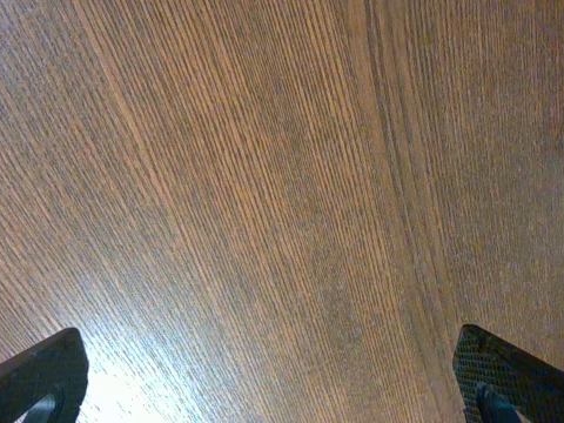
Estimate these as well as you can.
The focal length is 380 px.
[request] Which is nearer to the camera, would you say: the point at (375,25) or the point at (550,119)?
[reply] the point at (375,25)
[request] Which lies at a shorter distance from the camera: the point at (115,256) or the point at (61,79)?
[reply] the point at (61,79)
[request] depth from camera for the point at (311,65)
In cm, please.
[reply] 16.6 cm
